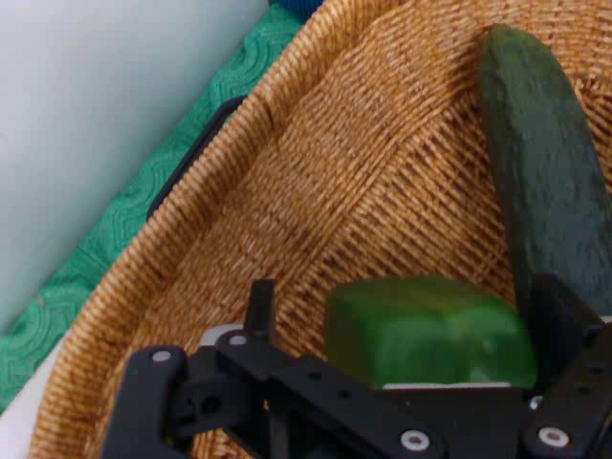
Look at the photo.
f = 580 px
The camera is separated from the basket floor at (383, 163) by 26.1 cm.
The green pepper at (426, 330) lies at roughly 16.4 cm from the camera.
The estimated distance from the long dark green cucumber at (546, 171) to the basket floor at (383, 163) is 7.3 cm.
The point at (561, 385) and the green pepper at (426, 330) are 5.5 cm apart.
Of the point at (526, 76) and the point at (258, 46), the one farther from the camera is the point at (258, 46).
